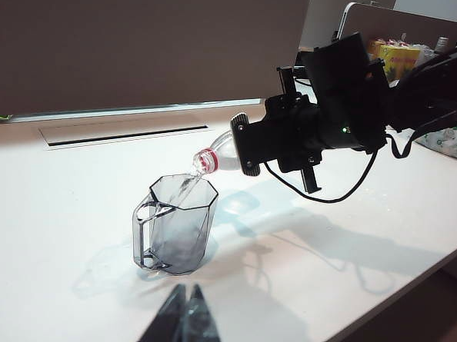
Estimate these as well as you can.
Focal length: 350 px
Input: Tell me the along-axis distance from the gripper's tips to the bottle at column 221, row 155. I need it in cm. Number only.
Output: 35.0
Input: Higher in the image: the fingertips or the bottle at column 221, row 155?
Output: the bottle at column 221, row 155
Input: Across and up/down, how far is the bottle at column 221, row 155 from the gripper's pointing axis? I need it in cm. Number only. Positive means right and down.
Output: [0.5, 14.6]
